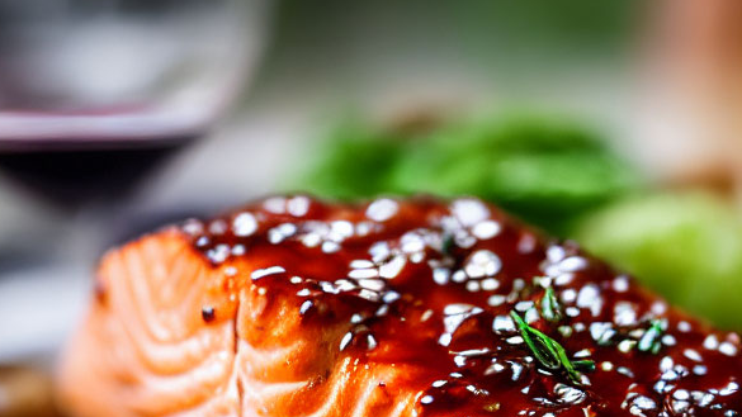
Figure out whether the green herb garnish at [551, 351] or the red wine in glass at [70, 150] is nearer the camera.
The green herb garnish.
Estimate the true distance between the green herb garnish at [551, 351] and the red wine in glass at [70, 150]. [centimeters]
~17 centimeters.
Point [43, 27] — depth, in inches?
~19 inches.
